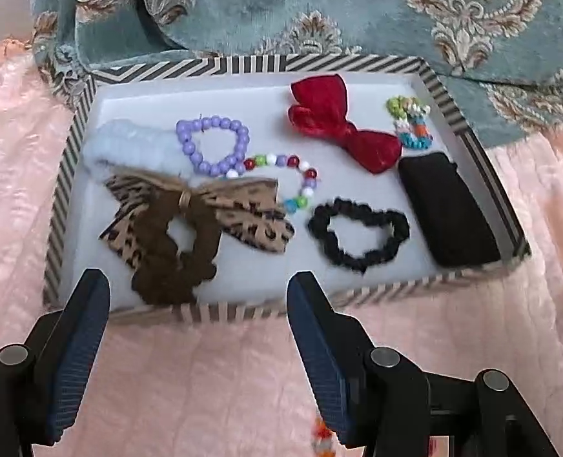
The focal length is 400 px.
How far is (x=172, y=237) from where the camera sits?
0.832 feet

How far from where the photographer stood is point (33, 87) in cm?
34.4

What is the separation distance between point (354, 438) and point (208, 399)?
0.517ft

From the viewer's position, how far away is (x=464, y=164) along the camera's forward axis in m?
0.33

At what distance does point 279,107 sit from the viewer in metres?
0.35

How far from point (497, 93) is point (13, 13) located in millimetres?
608

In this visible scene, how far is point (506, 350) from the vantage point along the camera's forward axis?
24.6 centimetres

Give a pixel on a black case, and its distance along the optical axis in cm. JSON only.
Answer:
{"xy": [447, 210], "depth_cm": 27.7}

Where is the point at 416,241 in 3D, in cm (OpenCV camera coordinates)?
(10.2, 1.1, 28.9)

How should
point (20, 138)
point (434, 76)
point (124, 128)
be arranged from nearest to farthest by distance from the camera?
point (124, 128) < point (20, 138) < point (434, 76)

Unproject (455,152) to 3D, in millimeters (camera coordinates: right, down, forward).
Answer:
(161, -64, 336)

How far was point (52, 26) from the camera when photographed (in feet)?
1.02

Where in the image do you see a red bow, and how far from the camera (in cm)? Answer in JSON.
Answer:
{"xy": [344, 126], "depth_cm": 32.0}

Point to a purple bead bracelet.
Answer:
(212, 145)

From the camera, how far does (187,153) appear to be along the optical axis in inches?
11.06

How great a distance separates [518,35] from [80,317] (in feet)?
1.62

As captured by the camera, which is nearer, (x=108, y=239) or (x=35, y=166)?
(x=108, y=239)

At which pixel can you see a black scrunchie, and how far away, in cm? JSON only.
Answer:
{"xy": [360, 232], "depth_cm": 28.9}

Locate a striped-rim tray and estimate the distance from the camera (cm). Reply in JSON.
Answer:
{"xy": [481, 161], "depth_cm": 30.4}

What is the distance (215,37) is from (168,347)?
30.2 centimetres

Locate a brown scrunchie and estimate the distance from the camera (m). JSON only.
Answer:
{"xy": [195, 216], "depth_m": 0.255}

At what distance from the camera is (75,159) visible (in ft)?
0.90

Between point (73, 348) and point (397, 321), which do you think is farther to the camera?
point (397, 321)
